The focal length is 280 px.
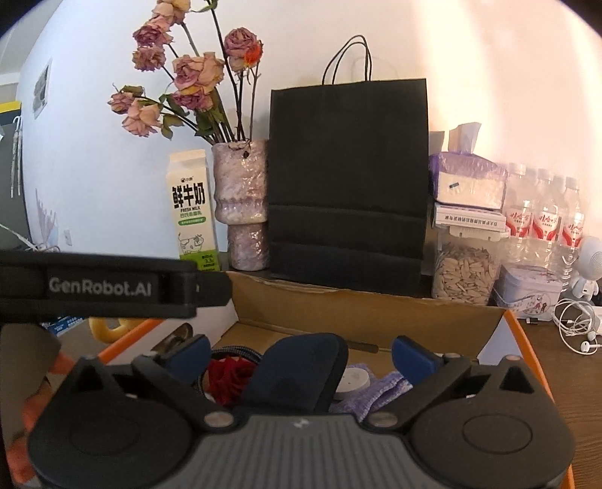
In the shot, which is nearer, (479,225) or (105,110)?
(479,225)

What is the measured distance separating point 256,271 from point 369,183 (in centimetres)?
26.7

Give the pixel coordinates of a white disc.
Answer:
(352, 380)

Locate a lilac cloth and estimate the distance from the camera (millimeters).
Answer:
[372,394], 146 millimeters

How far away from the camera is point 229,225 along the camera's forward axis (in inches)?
20.07

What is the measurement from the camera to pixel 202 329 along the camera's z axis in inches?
11.52

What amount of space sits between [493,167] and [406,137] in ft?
0.416

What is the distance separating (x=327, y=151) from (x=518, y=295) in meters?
0.360

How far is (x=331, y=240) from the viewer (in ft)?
1.441

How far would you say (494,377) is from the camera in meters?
0.065

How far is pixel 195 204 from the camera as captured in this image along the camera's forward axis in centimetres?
46.0

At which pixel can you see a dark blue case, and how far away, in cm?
(297,372), 17.9 cm

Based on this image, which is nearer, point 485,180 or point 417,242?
point 485,180

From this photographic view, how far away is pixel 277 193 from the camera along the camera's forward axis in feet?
1.477

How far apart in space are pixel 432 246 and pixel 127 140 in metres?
0.908

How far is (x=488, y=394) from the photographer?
0.057 metres

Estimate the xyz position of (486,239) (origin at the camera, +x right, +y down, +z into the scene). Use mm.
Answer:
(247, -43, 314)

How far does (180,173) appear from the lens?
43.6cm

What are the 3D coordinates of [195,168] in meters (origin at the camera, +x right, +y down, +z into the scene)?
(-0.187, -0.181, 0.443)

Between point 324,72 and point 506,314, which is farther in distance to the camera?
point 324,72
